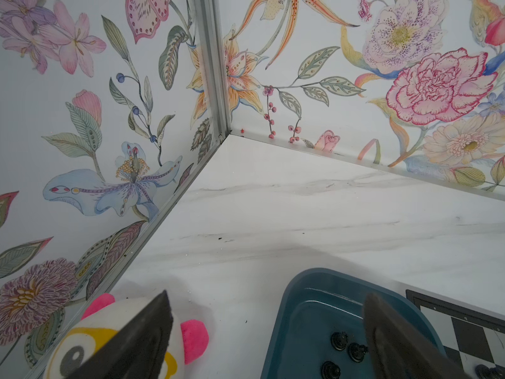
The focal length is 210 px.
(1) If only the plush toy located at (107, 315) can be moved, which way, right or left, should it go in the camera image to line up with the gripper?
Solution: Right
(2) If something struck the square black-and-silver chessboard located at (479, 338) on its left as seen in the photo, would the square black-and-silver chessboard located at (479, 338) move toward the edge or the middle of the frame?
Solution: The edge
